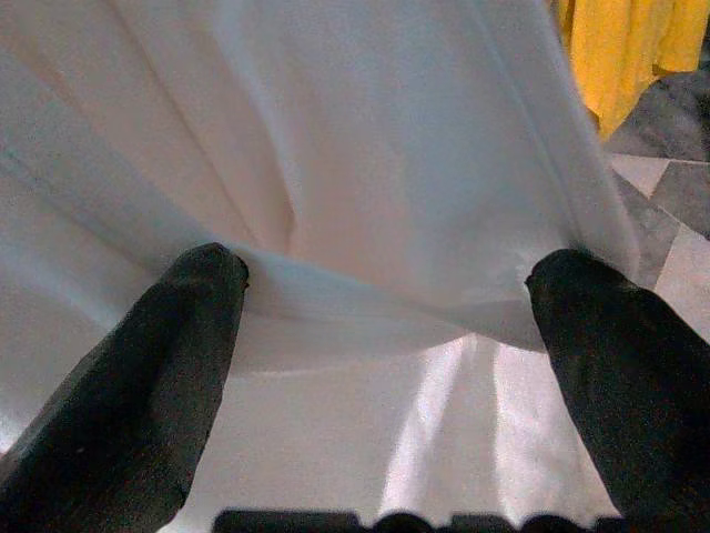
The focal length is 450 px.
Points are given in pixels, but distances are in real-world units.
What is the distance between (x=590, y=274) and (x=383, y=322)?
0.05m

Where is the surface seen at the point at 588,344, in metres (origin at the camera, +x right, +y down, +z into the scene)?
(0.040, 0.014, 0.077)

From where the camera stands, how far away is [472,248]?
0.353ft

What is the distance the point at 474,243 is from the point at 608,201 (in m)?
0.03

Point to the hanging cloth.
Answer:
[366,146]

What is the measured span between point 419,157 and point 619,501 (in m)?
0.07

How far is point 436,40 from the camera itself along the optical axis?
83 millimetres

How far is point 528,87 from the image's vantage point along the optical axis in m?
0.08

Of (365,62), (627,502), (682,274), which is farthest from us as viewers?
(682,274)

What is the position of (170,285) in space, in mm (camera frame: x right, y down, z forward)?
(-31, 4, 76)

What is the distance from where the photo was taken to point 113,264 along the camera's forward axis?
0.291ft

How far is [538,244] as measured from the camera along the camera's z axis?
0.10 m

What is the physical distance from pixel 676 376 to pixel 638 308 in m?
0.01

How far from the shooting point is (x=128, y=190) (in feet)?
0.28

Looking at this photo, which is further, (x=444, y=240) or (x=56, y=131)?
(x=444, y=240)

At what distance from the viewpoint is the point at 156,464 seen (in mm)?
61

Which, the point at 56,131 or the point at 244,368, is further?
the point at 244,368

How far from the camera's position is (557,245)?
9.3cm
